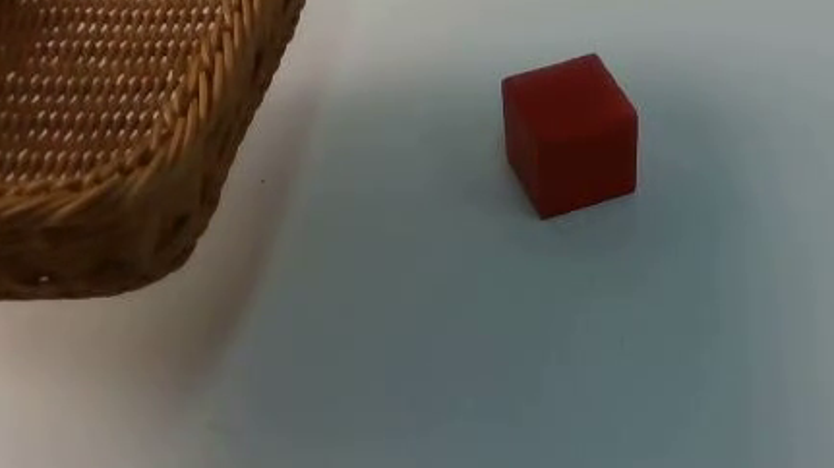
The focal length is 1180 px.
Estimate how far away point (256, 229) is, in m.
0.57
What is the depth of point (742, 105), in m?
0.60
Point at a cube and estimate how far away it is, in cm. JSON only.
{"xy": [567, 132], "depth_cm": 52.4}
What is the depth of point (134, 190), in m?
0.35
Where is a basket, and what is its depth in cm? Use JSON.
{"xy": [82, 41], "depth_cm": 53.7}
